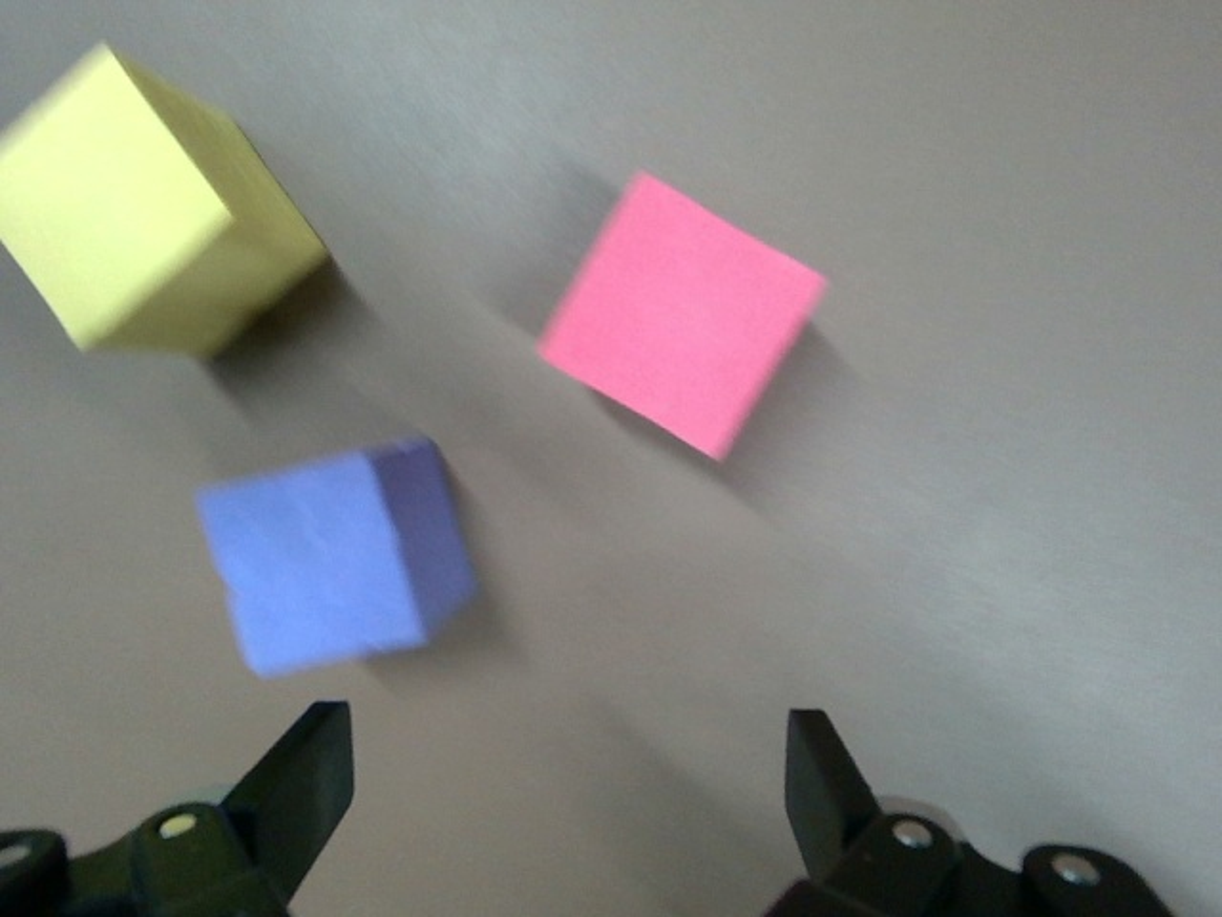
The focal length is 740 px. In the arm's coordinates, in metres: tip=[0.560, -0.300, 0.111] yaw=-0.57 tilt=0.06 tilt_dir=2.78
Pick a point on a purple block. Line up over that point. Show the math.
Purple block: pixel (340, 553)
Spot straight below the gripper: (609, 600)
Offset right in the picture ~ -0.077 m
Offset up in the picture ~ 0.031 m
Picture right, in the arm's axes = (cos(yaw), sin(yaw)) = (cos(-0.57), sin(-0.57)) = (0.842, -0.540)
Picture up, in the arm's axes = (-sin(yaw), cos(yaw)) = (0.540, 0.842)
Move = offset right * picture right + offset up * picture up = -0.077 * (0.842, -0.540) + 0.031 * (0.540, 0.842) = (-0.048, 0.068) m
New position = tip + move = (0.560, -0.300) + (-0.048, 0.068) = (0.512, -0.232) m
Length of the move = sqrt((-0.048)**2 + 0.068**2) = 0.083 m
Lined up already (within 0.02 m)? 0.083 >= 0.02, so no
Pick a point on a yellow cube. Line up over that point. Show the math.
Yellow cube: pixel (146, 218)
Spot straight below the gripper: (609, 600)
Offset right in the picture ~ -0.129 m
Offset up in the picture ~ 0.131 m
Picture right, in the arm's axes = (cos(yaw), sin(yaw)) = (cos(-0.57), sin(-0.57)) = (0.842, -0.540)
Picture up, in the arm's axes = (-sin(yaw), cos(yaw)) = (0.540, 0.842)
Move = offset right * picture right + offset up * picture up = -0.129 * (0.842, -0.540) + 0.131 * (0.540, 0.842) = (-0.038, 0.180) m
New position = tip + move = (0.560, -0.300) + (-0.038, 0.180) = (0.522, -0.120) m
Length of the move = sqrt((-0.038)**2 + 0.180**2) = 0.184 m
Lined up already (within 0.02 m)? 0.184 >= 0.02, so no
